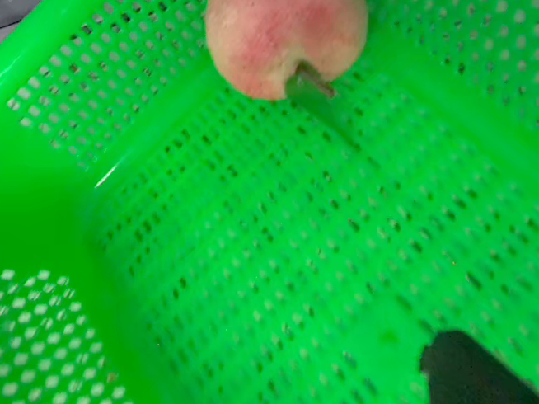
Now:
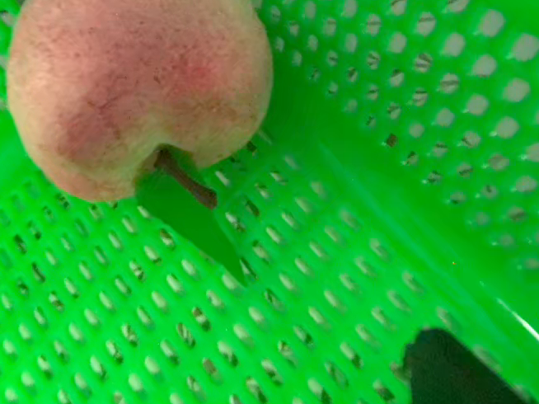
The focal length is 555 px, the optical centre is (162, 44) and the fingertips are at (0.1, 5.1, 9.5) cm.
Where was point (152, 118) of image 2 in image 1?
[295, 38]
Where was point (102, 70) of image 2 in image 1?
[266, 11]
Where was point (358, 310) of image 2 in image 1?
[432, 167]
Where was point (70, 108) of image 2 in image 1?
[249, 33]
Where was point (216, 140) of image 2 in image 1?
[332, 55]
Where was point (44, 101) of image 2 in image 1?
[234, 30]
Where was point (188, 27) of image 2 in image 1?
out of view
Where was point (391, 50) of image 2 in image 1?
[451, 6]
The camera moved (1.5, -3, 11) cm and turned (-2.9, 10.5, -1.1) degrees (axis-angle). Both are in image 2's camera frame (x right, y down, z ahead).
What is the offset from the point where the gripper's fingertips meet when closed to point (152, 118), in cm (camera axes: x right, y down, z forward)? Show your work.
In image 1: (295, 38)
Lens distortion: small
Without the rotation = (295, 38) rotated by (2.9, -10.5, 1.1) degrees = (191, 12)
Shift in y = 12 − 118 = -106 px
Pixels from centre = 12 − 44 = -32 px
Depth = (focal length × move down − pixels from centre × move ahead) / shift = (555 × (-3) − (-32) × 11) / (-106) = (-1665 − (-352)) / (-106) = -1313 / (-106) = 12.4 cm
Right of the camera ≈ -0.2 cm
Down from the camera ≈ 1.5 cm
Offset = (right, down, depth) − fingertips = (-0.2, 1.5, 12.4) − (0.1, 5.1, 9.5) = (-0.3, -3.6, 2.9) cm
Between the fingers? no
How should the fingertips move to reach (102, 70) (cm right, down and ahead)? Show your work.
In image 1: (266, 11)
Lens distortion: small, but non-square pixels can throw off triangulation
Depth by eye ≈ 12.9 cm
Right of the camera = (x − centre x) × depth / focal length = (102 − 162) × 12.9 / 555 = -1.4 cm
Down from the camera = (y − centre y) × depth / focal length = (70 − 44) × 12.9 / 555 = 0.6 cm
Offset = (right, down, depth) − fingertips = (-1.4, 0.6, 12.9) − (0.1, 5.1, 9.5) = (-1.5, -4.5, 3.4) cm
Between the fingers? no
